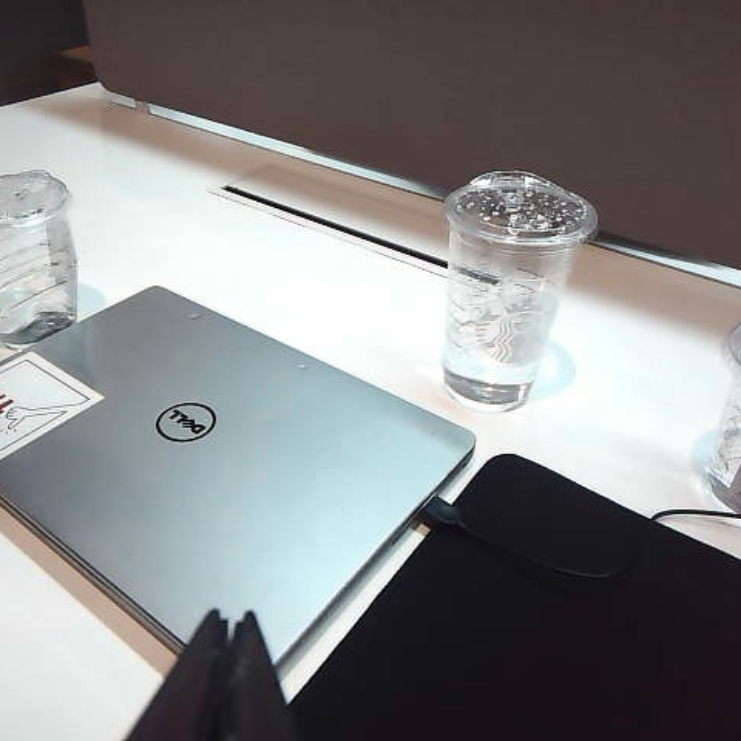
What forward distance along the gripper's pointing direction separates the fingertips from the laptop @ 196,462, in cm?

28cm

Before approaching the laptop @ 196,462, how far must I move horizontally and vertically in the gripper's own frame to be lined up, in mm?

63mm to the left, 202mm down

